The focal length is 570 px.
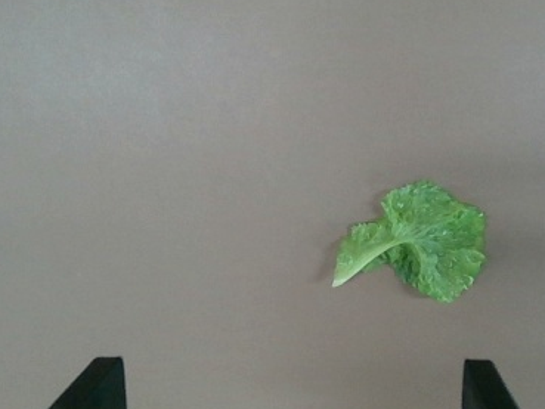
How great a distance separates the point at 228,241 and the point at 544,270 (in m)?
0.348

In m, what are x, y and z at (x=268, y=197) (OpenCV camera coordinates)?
(-0.004, -0.008, 0.618)

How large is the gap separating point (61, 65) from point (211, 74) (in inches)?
6.19

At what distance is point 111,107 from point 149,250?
158 millimetres

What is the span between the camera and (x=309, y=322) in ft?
2.093

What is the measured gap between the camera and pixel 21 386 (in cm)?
67.7

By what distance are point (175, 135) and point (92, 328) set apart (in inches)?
9.22

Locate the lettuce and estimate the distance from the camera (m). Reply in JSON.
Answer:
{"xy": [417, 242], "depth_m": 0.589}

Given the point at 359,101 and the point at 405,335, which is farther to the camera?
the point at 405,335

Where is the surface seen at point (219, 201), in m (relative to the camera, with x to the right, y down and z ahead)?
(-0.056, -0.004, 0.623)

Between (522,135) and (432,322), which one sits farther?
(432,322)

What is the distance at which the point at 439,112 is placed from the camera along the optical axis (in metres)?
0.589

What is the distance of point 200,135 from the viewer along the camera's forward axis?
0.613m

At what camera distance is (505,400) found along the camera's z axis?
125mm

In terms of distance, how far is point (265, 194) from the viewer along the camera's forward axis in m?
0.618

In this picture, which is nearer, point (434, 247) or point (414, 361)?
point (434, 247)

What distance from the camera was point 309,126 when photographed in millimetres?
602

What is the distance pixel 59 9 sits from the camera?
60.3 cm
